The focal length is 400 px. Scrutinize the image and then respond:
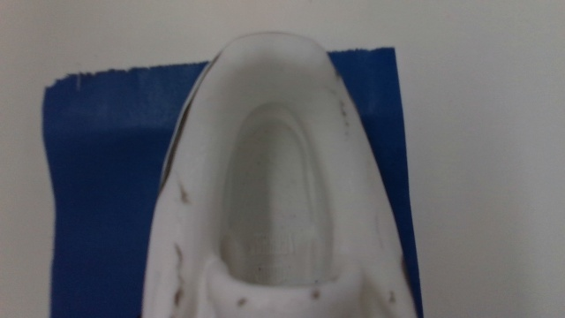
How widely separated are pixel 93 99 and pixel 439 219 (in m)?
0.11

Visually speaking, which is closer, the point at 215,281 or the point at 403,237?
the point at 215,281

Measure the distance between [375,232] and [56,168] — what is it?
3.85 inches

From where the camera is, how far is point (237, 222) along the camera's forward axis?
0.11 meters

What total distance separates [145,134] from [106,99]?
0.02 metres

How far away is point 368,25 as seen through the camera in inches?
4.67

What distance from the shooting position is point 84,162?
0.12 meters

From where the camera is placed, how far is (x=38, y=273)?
0.408 feet

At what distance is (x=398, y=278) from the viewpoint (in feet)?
0.34

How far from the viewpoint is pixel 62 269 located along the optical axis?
0.12 m

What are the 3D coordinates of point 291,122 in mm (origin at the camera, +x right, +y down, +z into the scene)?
(1, -11, 111)

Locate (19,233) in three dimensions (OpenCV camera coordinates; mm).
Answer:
(-85, 23, 127)

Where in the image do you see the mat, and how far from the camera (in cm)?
(106, 177), 12.2 cm

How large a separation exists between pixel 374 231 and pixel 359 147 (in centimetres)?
2.3

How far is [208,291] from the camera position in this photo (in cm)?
9.4

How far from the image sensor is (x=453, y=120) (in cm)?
11.7

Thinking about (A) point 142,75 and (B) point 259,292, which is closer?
(B) point 259,292
